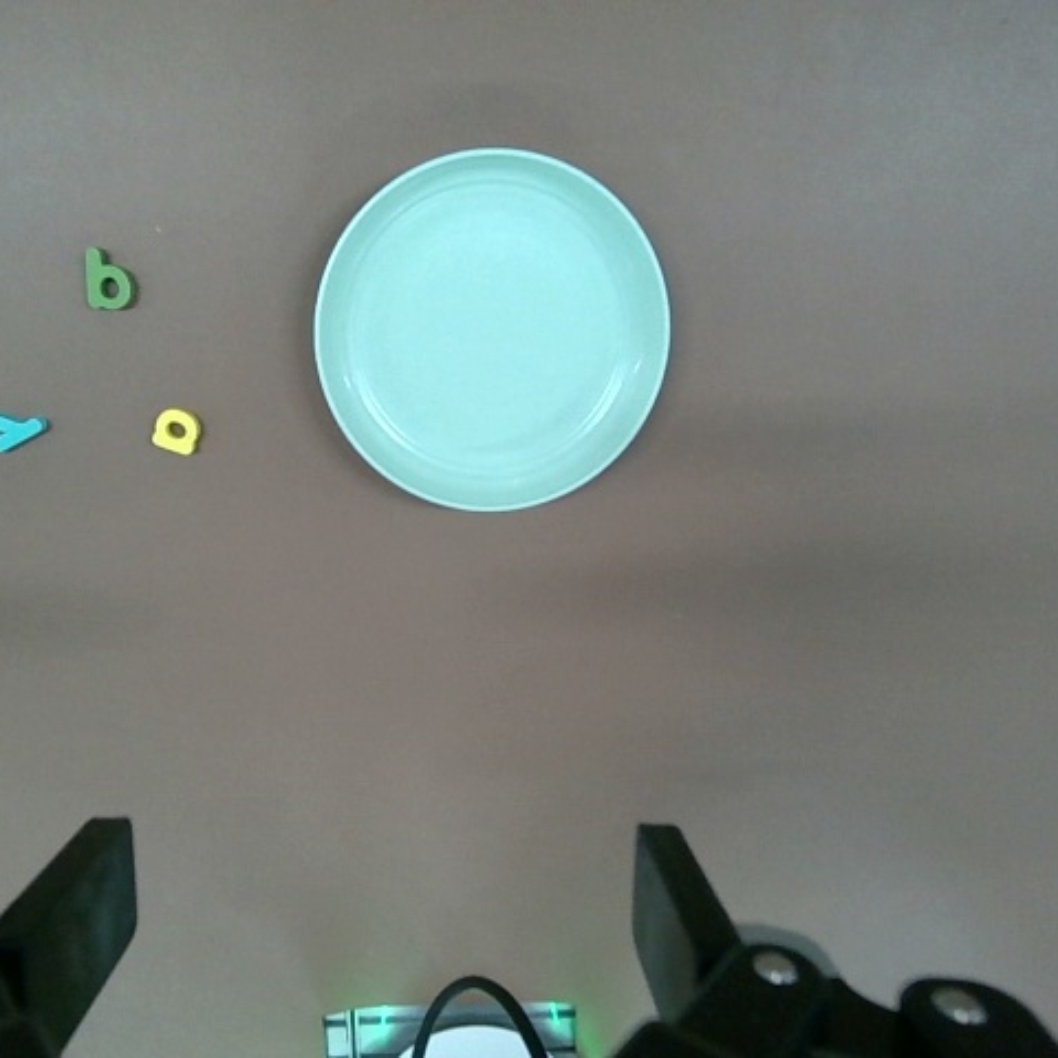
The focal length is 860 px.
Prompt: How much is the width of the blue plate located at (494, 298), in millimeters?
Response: 196 mm

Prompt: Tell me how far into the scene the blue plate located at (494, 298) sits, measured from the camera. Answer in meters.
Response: 0.487 m

